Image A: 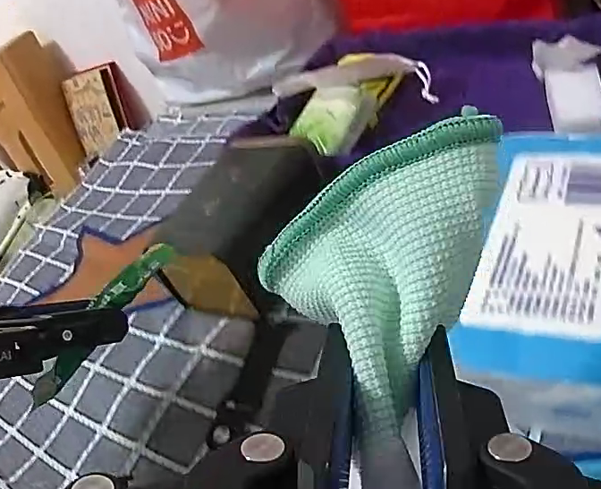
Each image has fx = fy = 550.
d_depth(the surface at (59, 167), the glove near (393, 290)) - 0.974 m
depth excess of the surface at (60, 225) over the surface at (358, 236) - 0.443 m
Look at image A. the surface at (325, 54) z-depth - 0.549 m
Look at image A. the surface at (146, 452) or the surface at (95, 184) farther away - the surface at (95, 184)
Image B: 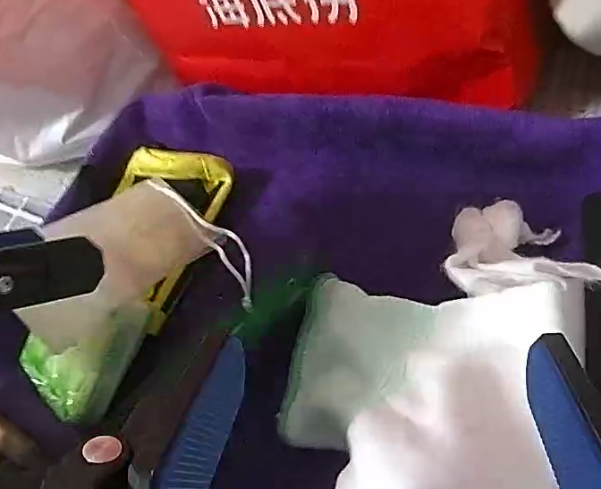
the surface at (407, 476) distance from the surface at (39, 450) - 0.160 m
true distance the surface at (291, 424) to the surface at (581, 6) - 0.215 m
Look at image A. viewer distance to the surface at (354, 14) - 0.551 m
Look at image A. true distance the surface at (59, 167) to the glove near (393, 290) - 1.121 m
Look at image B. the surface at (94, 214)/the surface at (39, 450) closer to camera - the surface at (39, 450)
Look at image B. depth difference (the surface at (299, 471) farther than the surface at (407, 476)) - 0.074 m
